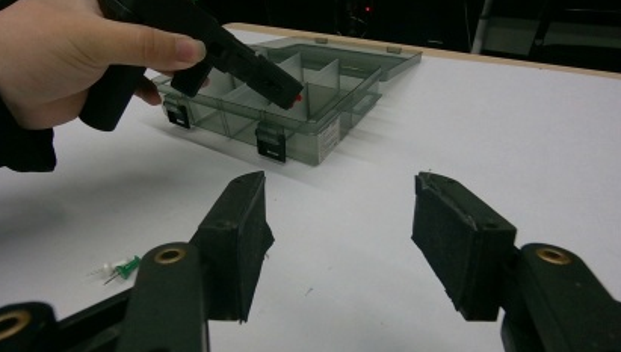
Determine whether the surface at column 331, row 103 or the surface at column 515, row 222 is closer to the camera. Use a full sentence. Of the surface at column 331, row 103 and the surface at column 515, row 222, the camera is closer to the surface at column 515, row 222.
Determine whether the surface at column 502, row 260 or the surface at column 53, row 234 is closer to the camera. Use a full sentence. Of the surface at column 502, row 260 and the surface at column 53, row 234, the camera is closer to the surface at column 502, row 260.
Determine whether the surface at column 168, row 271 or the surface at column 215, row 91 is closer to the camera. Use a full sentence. Of the surface at column 168, row 271 and the surface at column 215, row 91, the camera is closer to the surface at column 168, row 271.
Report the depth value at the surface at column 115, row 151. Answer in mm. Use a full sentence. Relative to the camera, the surface at column 115, row 151 sits at a depth of 305 millimeters.
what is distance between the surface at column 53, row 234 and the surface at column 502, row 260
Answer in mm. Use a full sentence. The actual distance between the surface at column 53, row 234 and the surface at column 502, row 260 is close to 270 millimeters.
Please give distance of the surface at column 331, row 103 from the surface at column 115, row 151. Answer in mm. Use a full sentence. In the real scene, the surface at column 331, row 103 and the surface at column 115, row 151 are separated by 205 millimeters, point to point.
